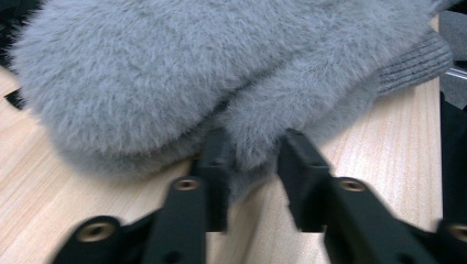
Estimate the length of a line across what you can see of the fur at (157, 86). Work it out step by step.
Physical size: about 19.3 cm
Endpoints: (21, 86), (405, 86)
Size in pixels = 405 - 21 = 384 px
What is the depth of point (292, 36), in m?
0.100
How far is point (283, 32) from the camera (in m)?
0.098
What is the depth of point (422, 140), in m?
0.148
